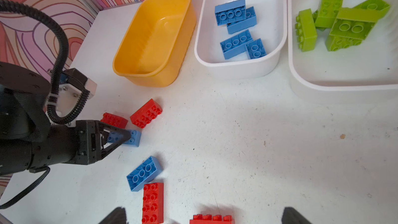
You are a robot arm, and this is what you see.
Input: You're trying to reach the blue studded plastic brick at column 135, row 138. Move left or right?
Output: Left.
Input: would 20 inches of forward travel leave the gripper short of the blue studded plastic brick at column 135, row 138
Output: Nope.
